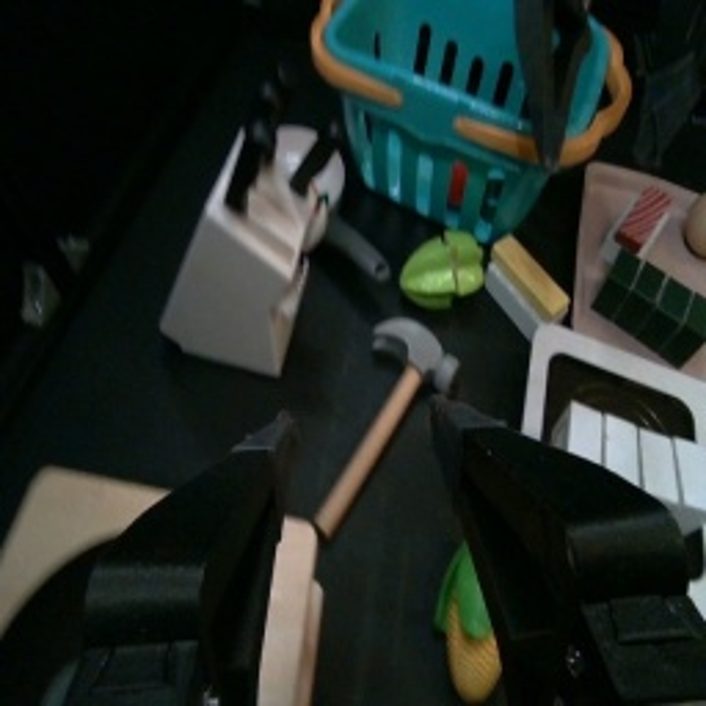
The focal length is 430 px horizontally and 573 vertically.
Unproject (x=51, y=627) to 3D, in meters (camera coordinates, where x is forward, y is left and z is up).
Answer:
(0.147, 0.104, -0.070)

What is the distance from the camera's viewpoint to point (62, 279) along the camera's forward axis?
32.9 cm

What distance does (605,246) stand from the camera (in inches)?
15.92

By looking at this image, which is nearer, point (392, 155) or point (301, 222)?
point (301, 222)

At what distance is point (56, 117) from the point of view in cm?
31.0

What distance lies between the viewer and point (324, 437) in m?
0.317

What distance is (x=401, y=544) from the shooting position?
0.288 m

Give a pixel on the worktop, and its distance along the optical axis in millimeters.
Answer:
(210, 426), 312 millimeters

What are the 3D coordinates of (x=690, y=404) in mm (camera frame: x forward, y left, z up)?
(318, -250, -27)

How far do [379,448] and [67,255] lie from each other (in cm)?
26.5

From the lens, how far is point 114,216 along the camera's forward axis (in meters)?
0.374

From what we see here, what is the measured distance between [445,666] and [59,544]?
0.211 metres

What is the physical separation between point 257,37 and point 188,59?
11.6 cm

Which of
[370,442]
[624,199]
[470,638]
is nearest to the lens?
[470,638]

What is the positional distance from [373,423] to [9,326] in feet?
0.861

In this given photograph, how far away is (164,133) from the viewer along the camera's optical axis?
425mm

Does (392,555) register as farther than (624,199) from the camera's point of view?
No

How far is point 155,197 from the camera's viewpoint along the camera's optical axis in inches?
16.08
